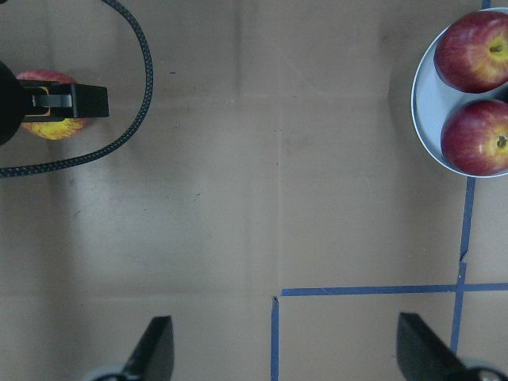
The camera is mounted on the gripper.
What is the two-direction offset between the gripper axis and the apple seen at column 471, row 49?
right 0.193 m; up 0.175 m
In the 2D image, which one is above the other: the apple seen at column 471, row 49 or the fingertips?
the apple seen at column 471, row 49
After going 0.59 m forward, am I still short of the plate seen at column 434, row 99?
no
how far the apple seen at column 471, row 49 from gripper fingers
0.331 m
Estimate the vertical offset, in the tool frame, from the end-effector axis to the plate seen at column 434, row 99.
up 0.137 m
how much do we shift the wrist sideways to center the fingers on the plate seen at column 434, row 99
right 0.191 m
